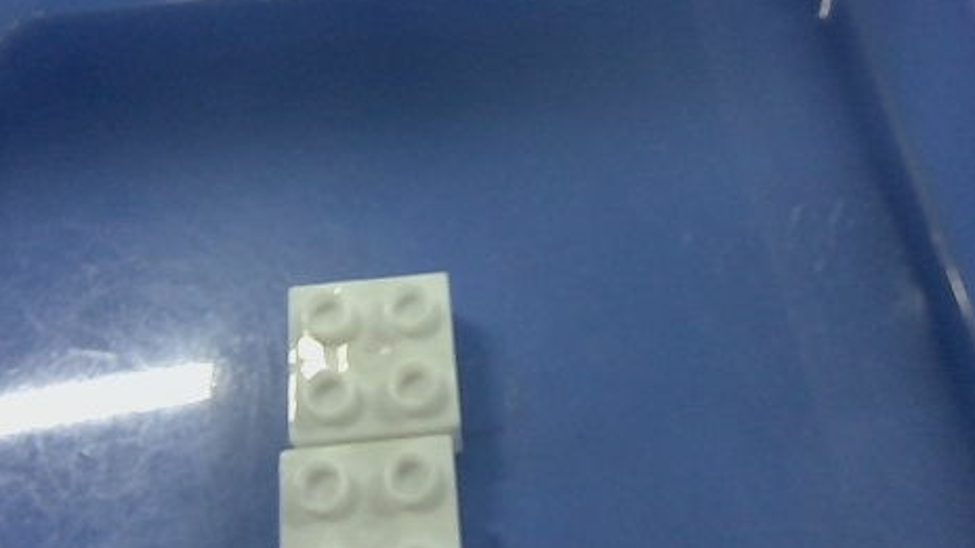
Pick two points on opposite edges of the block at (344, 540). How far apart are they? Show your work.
Physical size ≈ 3.2 cm
Edge pixels: (280, 546), (458, 530)
Size in the image = √((458 - 280)² + (546 - 530)²) = 179 px
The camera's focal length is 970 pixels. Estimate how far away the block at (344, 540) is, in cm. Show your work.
Distance from the camera = focal length × physical size / size in the image = 970 × 3.2 / 179 = 17.3 cm
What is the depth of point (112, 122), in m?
0.236
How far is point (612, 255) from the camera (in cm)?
22.0
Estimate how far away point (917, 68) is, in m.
0.231
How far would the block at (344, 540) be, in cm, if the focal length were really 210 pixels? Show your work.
Distance from the camera = focal length × physical size / size in the image = 210 × 3.2 / 179 = 3.8 cm
